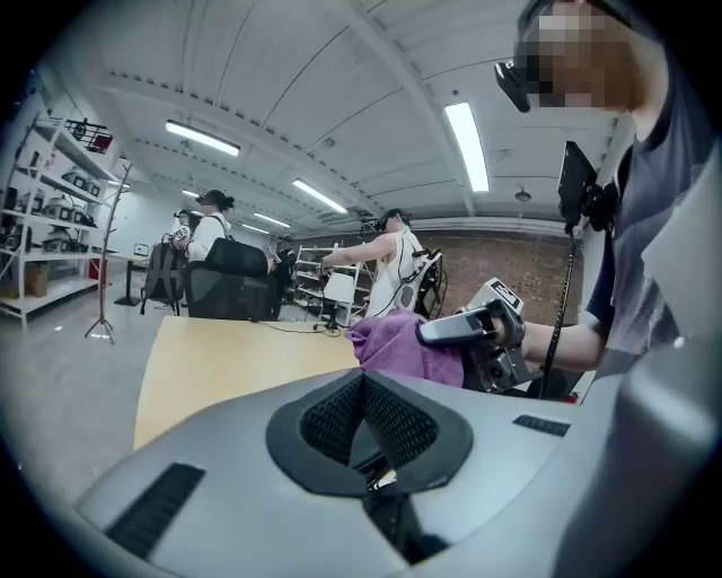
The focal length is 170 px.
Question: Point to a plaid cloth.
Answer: I'd need a view that shows the plaid cloth, and this one doesn't.

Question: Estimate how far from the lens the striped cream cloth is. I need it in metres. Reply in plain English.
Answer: This photo doesn't show any striped cream cloth.

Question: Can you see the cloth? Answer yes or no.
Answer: yes

